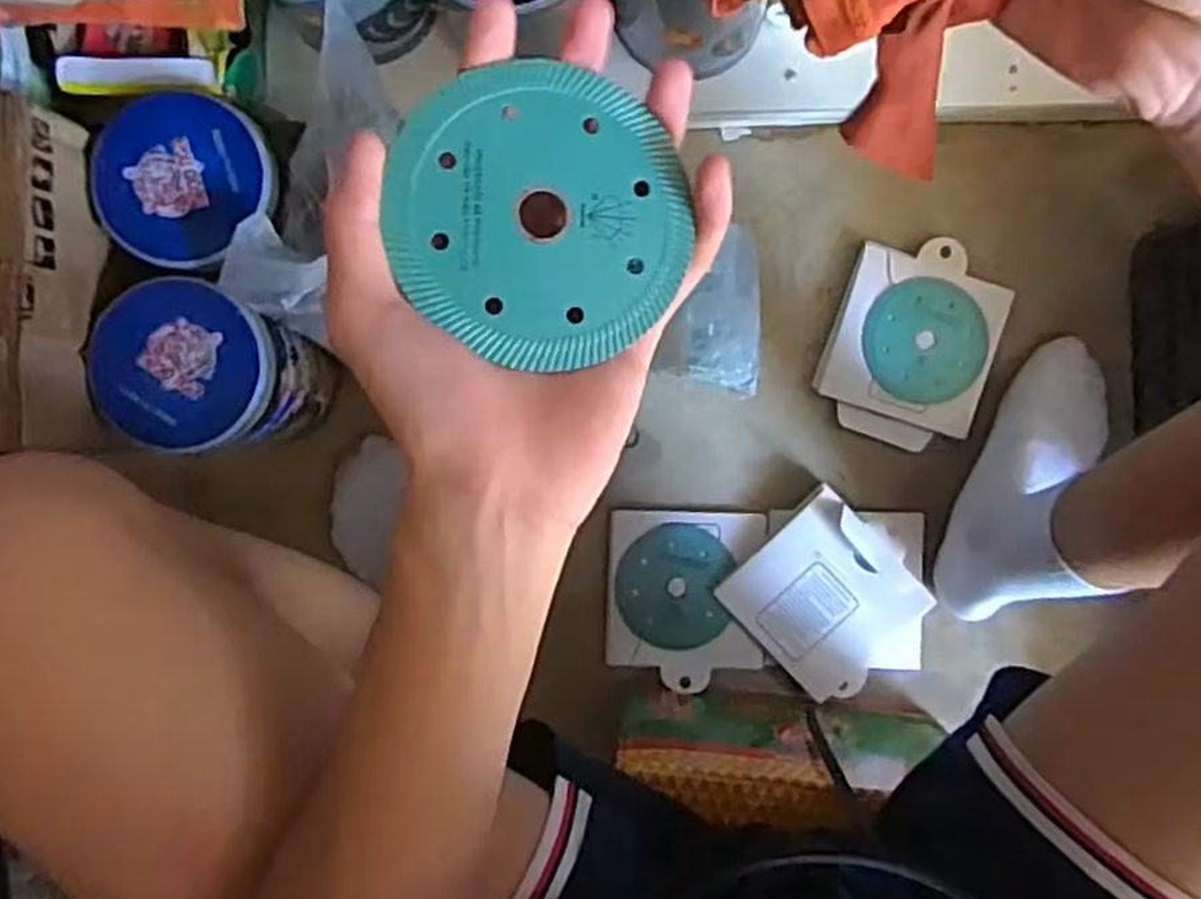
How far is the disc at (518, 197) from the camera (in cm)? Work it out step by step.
Edges: (378, 215), (694, 215)
True size ~ 10.5 cm
Size in pixels = 694 - 378 = 316 px
Focal length ~ 920 px
Distance from the camera = focal length * true size / size in pixels = 920 * 10.5 / 316 = 30.6 cm
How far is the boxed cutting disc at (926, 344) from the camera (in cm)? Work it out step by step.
Edges: (951, 237), (881, 442)
True size ~ 18.0 cm
Size in pixels = sqrt((951 - 881)**2 + (442 - 237)**2) = 217 px
Distance from the camera = focal length * true size / size in pixels = 920 * 18.0 / 217 = 76.3 cm
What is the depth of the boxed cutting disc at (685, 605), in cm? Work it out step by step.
Edges: (686, 510), (686, 694)
True size ~ 15.3 cm
Size in pixels = 694 - 510 = 184 px
Distance from the camera = focal length * true size / size in pixels = 920 * 15.3 / 184 = 76.5 cm
